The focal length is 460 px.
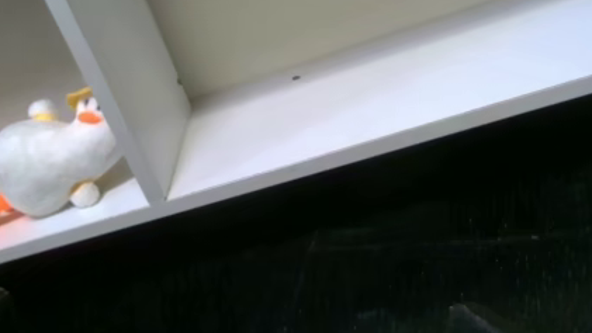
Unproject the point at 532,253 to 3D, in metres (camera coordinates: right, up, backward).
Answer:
(0.146, -0.054, -0.308)

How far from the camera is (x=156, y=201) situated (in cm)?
31.1

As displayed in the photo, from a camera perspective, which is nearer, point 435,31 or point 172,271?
point 172,271

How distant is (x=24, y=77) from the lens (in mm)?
408

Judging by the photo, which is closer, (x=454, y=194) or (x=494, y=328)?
(x=494, y=328)

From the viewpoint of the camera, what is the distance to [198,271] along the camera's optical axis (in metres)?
0.38

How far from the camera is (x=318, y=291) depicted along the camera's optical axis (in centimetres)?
32.8

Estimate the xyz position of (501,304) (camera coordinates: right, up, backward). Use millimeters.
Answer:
(117, -80, -283)

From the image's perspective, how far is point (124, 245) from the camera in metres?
0.44

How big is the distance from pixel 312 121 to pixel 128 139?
0.14 meters

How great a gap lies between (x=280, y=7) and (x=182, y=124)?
0.15 metres

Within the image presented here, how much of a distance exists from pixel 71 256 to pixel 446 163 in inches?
14.72

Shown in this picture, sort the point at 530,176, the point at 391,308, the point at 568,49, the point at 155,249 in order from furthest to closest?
the point at 155,249
the point at 530,176
the point at 568,49
the point at 391,308

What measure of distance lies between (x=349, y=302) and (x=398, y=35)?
27.5cm

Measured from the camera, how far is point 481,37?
401 millimetres

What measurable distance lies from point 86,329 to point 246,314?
14.1 cm

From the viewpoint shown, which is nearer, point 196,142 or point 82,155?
point 82,155

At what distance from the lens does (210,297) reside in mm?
351

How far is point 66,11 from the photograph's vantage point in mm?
246

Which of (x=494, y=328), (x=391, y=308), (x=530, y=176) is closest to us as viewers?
(x=494, y=328)

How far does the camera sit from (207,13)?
0.44 metres

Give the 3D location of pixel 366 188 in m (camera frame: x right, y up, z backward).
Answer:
(0.059, -0.019, -0.408)

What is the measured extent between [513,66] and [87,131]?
30.3 cm
